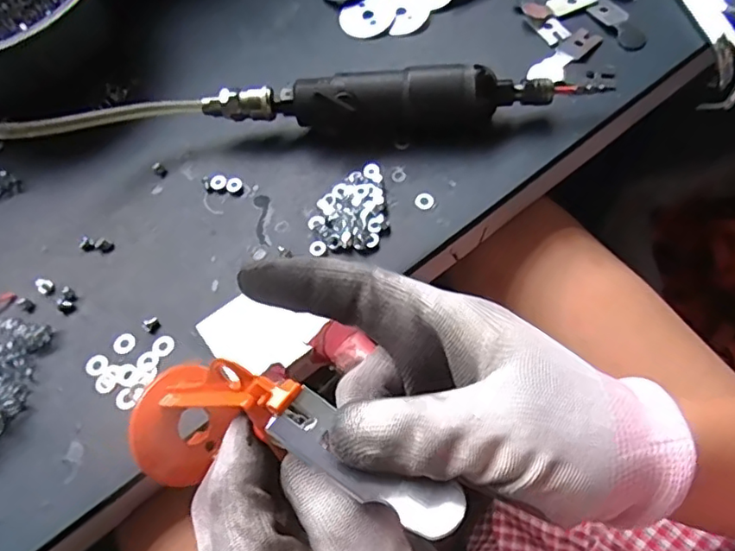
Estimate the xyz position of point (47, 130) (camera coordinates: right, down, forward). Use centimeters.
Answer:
(-20.2, -9.2, 37.8)

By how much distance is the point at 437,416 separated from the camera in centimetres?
17.2

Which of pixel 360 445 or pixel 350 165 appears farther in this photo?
pixel 350 165

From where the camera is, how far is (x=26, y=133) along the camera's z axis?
370mm

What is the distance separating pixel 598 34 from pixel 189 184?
0.332 meters

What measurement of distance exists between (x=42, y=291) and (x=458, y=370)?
307mm

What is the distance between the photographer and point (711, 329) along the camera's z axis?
26.99 inches

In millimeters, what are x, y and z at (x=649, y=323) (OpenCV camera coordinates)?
(201, 34, 389)

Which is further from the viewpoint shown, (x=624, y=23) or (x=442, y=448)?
(x=624, y=23)

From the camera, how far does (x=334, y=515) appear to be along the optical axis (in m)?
0.176

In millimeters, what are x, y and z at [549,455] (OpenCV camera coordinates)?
(56, 56, 171)

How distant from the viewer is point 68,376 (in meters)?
0.354

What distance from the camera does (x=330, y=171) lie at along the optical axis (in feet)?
1.324

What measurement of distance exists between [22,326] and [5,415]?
0.053 m

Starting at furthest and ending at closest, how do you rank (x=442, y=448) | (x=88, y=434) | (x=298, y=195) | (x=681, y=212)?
(x=681, y=212) > (x=298, y=195) > (x=88, y=434) > (x=442, y=448)

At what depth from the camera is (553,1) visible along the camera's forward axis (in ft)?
1.497

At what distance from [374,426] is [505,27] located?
0.398 meters

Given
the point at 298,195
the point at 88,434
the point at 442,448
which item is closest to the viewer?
the point at 442,448

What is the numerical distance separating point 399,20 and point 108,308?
1.027 ft

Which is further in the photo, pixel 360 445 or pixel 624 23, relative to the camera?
pixel 624 23

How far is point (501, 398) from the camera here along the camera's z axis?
0.176 meters

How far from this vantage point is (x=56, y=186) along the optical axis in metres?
0.426

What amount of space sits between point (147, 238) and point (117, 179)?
2.36 inches
